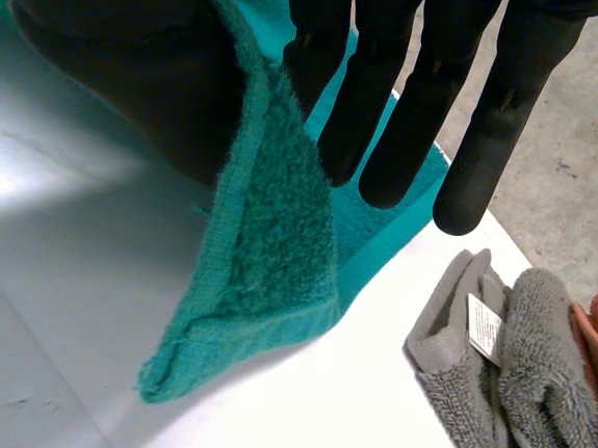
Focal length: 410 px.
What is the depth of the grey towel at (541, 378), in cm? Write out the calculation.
Physical span ≈ 4.5 cm
Edge pixels: (499, 390), (582, 367)
Span in pixels = √((582 - 499)² + (390 - 367)²) = 86 px
Depth = focal length · physical span / span in pixels = 410 · 4.5 / 86 = 21.5 cm
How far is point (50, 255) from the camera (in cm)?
13.4
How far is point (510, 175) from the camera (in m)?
0.552
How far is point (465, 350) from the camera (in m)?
0.218
